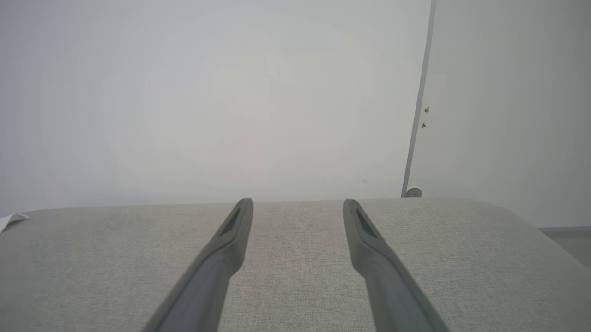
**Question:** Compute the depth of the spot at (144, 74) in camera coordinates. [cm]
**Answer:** 50 centimetres, roughly.

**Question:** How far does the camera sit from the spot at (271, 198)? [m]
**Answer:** The depth is 0.61 metres.

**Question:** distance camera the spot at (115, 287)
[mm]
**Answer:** Estimated at 267 millimetres.

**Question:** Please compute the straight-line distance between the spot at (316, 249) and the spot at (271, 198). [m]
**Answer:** Around 0.32 metres.

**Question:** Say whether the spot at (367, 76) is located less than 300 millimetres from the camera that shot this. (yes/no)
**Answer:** no

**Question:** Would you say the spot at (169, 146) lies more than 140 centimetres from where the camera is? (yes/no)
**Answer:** no

